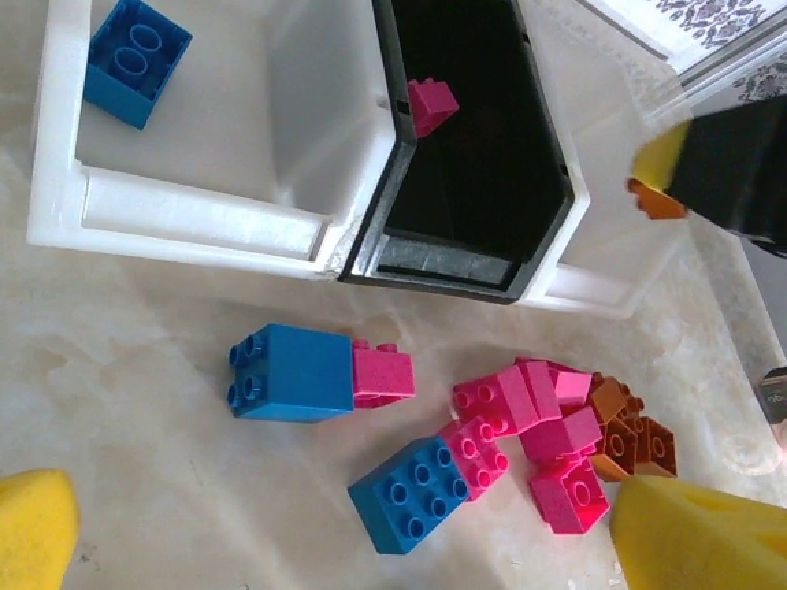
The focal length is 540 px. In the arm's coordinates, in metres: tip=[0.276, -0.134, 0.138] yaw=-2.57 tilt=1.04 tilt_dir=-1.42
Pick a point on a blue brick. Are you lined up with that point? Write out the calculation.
Blue brick: pixel (294, 373)
Where the gripper would land if lowered straight down: (137, 528)
Offset right in the image ≈ 0.040 m
Offset up in the image ≈ 0.056 m
Image right, in the arm's axes = (cos(yaw), sin(yaw)) = (cos(-2.57), sin(-2.57)) = (-0.841, -0.541)
Image up, in the arm's axes = (-sin(yaw), cos(yaw)) = (0.541, -0.841)
Move = offset right · image right + offset up · image up = 0.040 · (-0.841, -0.541) + 0.056 · (0.541, -0.841) = (-0.003, -0.069) m
New position = tip + move = (0.276, -0.134) + (-0.003, -0.069) = (0.273, -0.203) m
Length of the move = √((-0.003)² + (-0.069)²) = 0.069 m
Lined up (within 0.02 m)? 0.069 ≥ 0.02, so no
